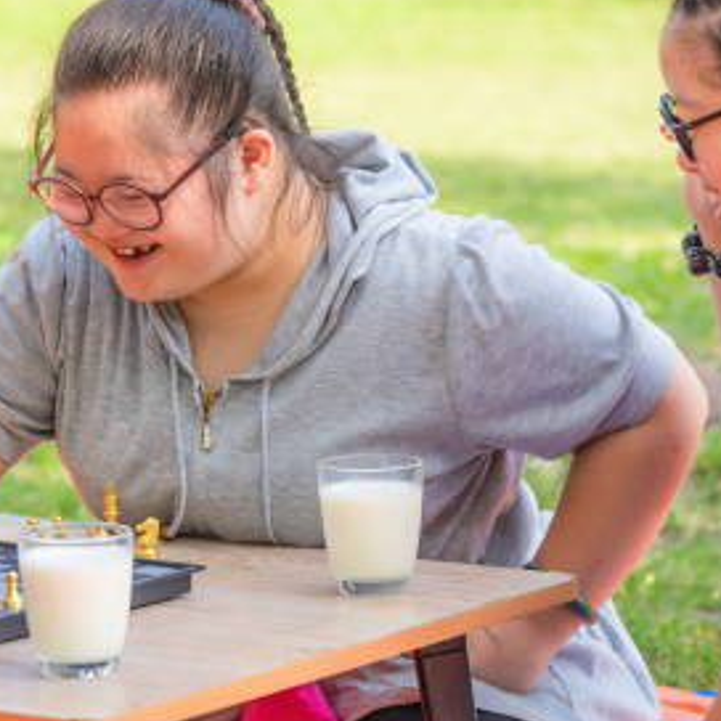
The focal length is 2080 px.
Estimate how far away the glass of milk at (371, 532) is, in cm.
266.4
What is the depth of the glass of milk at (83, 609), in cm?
227.7
